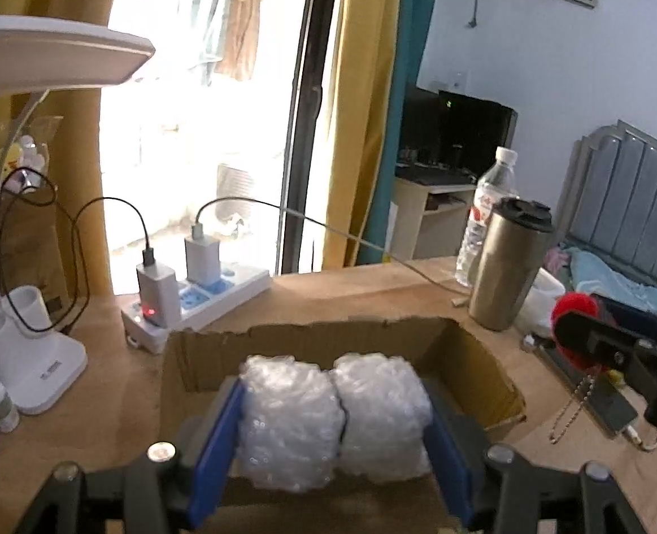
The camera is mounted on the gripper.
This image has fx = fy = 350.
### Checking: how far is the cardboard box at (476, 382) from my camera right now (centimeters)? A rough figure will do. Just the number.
28

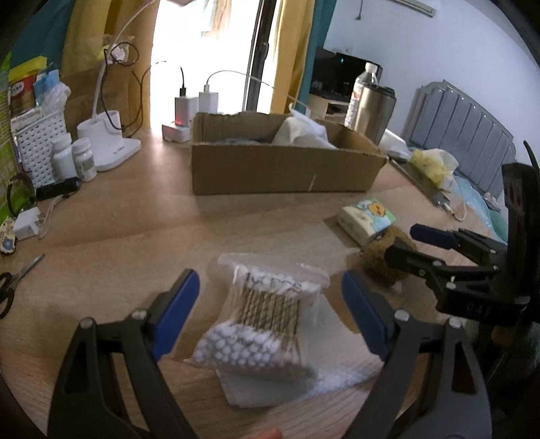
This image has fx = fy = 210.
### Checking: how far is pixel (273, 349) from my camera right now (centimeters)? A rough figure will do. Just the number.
9

